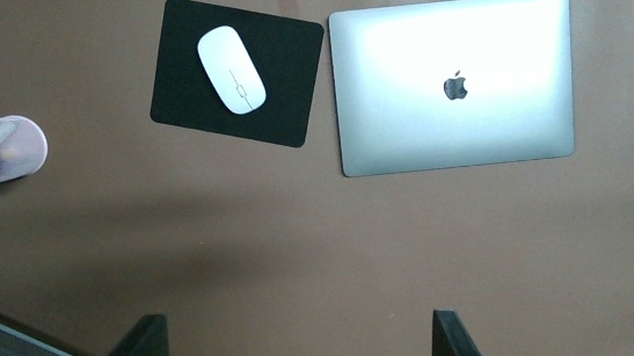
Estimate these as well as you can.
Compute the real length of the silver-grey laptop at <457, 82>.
11.9 inches
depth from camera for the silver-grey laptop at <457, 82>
22.6 inches
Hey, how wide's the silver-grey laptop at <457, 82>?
8.3 inches
